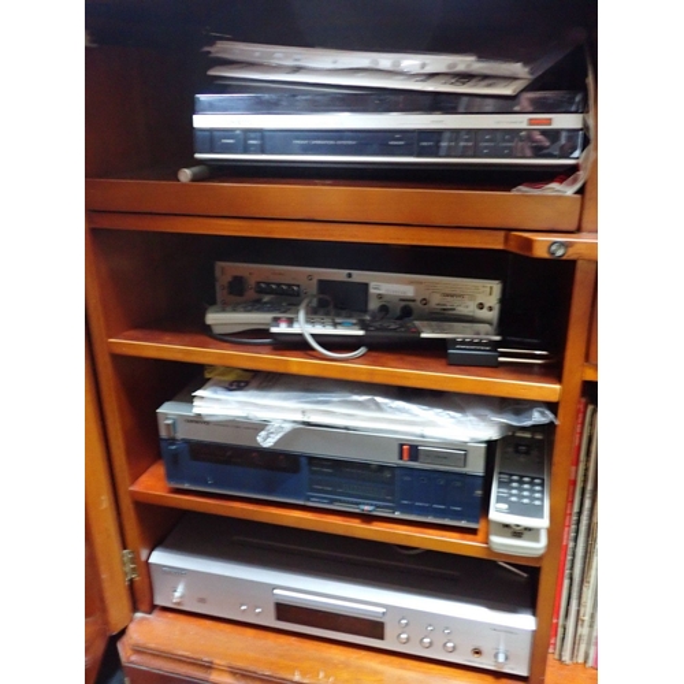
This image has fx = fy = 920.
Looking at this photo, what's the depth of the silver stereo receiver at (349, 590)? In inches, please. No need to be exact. 42 inches
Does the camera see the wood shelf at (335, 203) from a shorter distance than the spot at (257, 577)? yes
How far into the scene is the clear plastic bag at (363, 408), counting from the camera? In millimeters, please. 979 millimeters
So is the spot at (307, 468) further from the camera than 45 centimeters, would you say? yes
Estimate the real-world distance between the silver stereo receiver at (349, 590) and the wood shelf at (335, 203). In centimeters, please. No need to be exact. 46 centimeters
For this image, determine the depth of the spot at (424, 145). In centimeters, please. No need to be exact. 88 centimeters
